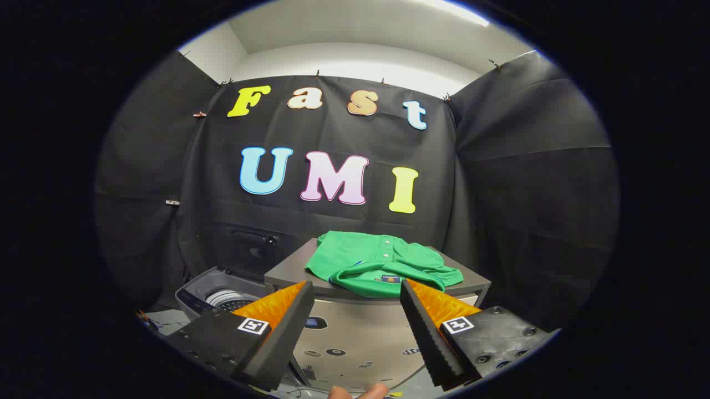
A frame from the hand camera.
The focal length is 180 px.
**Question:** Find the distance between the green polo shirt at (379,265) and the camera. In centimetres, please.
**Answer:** 31.9

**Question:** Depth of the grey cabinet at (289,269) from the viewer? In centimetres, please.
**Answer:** 29.9

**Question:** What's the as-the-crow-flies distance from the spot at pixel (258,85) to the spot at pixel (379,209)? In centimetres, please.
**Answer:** 137.4

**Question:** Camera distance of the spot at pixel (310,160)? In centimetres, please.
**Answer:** 96.8

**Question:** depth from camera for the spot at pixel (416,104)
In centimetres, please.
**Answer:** 106.9

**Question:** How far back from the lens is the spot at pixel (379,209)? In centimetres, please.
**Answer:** 103.1

